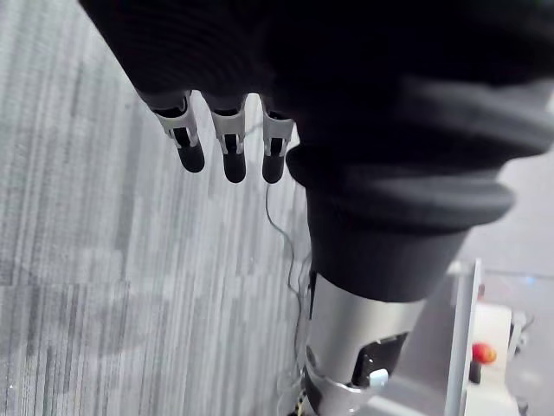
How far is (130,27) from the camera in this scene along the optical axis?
0.206 ft

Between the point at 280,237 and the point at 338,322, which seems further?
the point at 280,237

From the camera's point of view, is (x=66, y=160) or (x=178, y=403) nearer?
(x=66, y=160)

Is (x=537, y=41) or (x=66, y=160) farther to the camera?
(x=66, y=160)

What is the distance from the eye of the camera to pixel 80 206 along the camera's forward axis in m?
0.51

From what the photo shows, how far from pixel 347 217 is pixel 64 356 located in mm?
711

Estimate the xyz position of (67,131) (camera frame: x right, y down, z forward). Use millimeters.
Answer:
(-402, -156, 482)

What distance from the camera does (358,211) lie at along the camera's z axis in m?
0.06

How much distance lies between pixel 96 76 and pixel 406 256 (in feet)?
2.15

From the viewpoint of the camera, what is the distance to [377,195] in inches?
2.32

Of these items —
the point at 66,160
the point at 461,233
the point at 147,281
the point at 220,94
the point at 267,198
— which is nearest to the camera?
the point at 461,233

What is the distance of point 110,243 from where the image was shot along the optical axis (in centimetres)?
56.6

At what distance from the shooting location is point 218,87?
0.09m

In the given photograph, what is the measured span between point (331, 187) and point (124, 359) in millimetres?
770

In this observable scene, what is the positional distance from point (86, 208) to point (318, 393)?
0.59 m

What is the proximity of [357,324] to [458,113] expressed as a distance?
62 millimetres

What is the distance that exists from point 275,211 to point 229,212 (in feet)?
0.73

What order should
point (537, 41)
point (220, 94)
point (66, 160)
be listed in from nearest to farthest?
point (537, 41) < point (220, 94) < point (66, 160)

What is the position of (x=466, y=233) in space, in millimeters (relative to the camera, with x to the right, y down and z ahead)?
(47, 5, 68)

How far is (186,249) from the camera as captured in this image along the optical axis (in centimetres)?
72.5

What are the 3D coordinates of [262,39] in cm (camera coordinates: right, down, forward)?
(-0.5, -3.9, 5.7)

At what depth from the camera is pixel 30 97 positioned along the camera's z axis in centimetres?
43.5

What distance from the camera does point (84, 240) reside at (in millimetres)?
528
